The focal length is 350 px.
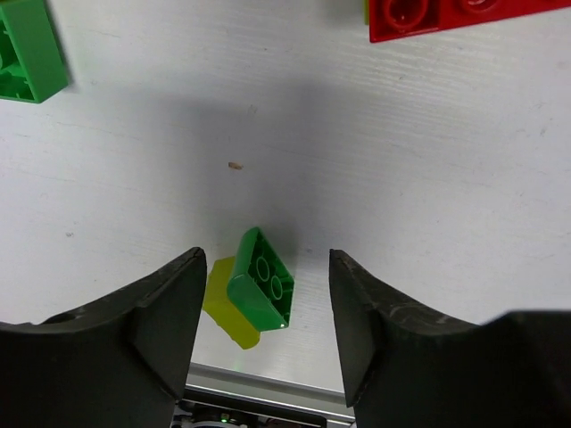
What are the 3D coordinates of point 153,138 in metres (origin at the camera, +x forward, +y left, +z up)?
(0.159, 0.057, 0.036)

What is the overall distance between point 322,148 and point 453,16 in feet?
0.25

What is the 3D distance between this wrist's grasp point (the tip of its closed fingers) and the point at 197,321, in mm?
38

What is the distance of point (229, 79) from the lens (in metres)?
0.14

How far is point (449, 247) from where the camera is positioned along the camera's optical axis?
0.18 meters

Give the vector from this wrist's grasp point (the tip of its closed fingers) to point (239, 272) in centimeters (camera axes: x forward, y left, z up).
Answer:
(1.6, 1.3, -0.9)

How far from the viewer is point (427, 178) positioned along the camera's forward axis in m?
0.15

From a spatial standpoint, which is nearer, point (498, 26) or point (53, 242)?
point (498, 26)

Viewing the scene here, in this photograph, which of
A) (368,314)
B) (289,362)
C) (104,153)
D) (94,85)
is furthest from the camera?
(289,362)

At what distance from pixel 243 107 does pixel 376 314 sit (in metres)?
0.10

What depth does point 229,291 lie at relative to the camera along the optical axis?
17.1 centimetres

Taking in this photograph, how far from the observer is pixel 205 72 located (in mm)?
136

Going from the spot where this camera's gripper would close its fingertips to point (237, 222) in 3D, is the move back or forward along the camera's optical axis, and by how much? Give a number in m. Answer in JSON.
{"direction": "forward", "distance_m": 0.036}

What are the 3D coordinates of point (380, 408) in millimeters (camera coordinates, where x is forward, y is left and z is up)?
(77, -23, -43)

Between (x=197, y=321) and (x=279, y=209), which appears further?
(x=279, y=209)

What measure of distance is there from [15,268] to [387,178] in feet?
0.84

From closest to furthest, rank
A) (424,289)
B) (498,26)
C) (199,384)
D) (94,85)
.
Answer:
(498,26) < (94,85) < (424,289) < (199,384)

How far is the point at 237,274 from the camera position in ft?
0.54

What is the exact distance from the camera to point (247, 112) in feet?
0.47

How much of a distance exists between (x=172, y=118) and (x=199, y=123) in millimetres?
12

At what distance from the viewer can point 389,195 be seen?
0.16m

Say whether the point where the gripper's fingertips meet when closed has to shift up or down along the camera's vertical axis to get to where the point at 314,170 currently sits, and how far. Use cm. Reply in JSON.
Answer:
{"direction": "up", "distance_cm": 3.8}

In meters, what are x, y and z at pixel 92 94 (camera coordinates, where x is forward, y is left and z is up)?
(0.147, 0.079, 0.052)

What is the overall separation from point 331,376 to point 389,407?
235 millimetres

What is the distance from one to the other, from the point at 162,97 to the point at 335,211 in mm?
94

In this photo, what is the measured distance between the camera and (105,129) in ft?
0.52

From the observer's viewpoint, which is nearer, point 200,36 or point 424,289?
point 200,36
